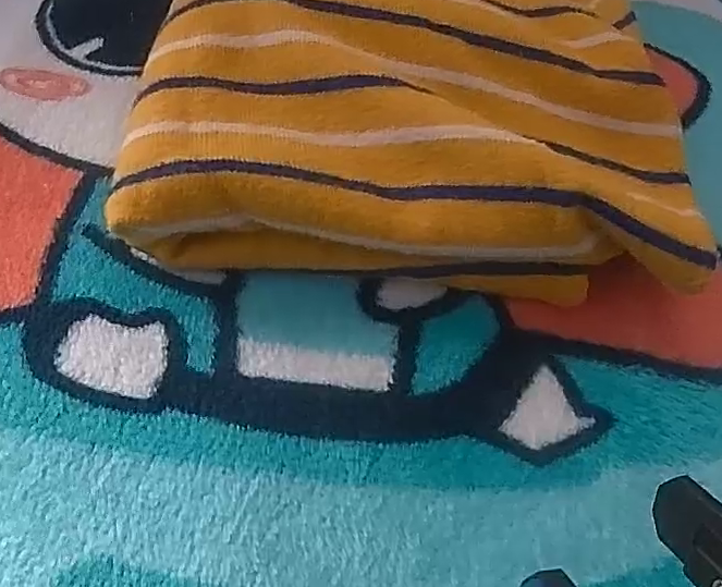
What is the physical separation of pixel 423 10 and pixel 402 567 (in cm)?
20.9

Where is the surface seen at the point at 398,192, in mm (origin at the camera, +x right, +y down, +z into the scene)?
(13, -35, 231)

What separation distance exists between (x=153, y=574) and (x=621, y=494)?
0.166 metres

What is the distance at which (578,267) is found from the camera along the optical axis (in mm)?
255

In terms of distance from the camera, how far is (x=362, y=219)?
22.4 cm

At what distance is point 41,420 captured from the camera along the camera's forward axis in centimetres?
20.4

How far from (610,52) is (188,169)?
184 millimetres

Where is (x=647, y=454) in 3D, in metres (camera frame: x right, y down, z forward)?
(0.113, 0.058, 0.238)

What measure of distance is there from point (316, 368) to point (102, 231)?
3.98 inches

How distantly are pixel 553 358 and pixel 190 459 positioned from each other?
0.464ft

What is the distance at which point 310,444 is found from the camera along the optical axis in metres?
0.217

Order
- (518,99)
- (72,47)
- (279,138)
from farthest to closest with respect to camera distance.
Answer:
(72,47)
(518,99)
(279,138)

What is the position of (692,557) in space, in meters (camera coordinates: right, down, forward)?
(0.086, 0.061, 0.145)

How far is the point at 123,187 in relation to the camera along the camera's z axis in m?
0.211

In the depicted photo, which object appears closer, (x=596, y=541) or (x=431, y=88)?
(x=596, y=541)

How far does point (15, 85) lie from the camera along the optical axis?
29.0 centimetres

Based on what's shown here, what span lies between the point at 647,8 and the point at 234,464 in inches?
16.58

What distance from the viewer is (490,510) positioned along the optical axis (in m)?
0.216

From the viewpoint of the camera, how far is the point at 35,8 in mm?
327

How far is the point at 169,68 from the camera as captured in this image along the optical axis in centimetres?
23.6

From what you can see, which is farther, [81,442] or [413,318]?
[413,318]

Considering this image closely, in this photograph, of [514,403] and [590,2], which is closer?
[514,403]

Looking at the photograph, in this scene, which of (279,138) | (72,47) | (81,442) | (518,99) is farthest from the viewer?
(72,47)
